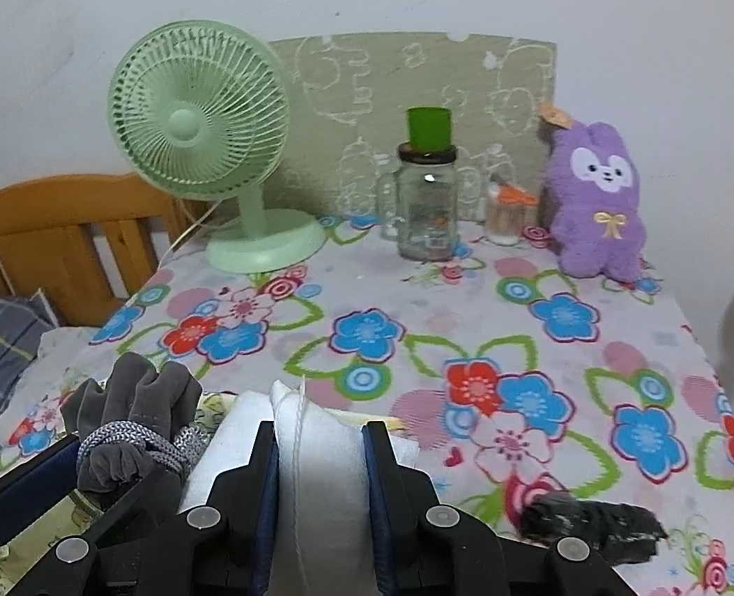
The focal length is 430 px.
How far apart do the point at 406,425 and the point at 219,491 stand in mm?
261

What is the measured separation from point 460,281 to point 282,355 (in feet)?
0.747

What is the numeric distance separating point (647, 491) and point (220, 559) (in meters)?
0.325

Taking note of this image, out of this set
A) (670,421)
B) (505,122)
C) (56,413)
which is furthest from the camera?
(505,122)

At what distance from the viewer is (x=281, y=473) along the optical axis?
0.330 ft

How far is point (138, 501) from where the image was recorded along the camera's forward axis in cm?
9.9

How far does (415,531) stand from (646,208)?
70.2 cm

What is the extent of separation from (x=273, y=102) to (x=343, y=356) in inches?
10.54

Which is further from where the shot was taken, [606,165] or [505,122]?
[505,122]

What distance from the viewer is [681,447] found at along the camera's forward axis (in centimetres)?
28.2

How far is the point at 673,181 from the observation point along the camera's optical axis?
54.4 centimetres

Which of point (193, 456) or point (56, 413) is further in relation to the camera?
point (56, 413)

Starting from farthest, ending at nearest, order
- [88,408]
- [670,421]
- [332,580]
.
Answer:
[670,421], [88,408], [332,580]

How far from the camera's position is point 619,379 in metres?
0.355

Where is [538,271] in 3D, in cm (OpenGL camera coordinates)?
(22.0, 3.6, -51.8)

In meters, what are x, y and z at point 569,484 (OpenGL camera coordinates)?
(0.154, -0.133, -0.271)

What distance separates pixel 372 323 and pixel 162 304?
0.871ft

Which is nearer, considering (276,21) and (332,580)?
(332,580)

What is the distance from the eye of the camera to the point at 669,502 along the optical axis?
242 mm

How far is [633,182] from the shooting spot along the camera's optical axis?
484 mm

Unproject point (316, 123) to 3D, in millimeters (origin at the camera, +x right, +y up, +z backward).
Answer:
(-70, 264, -609)

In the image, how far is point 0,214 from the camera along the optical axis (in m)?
0.738

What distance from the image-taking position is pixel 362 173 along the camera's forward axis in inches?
25.32
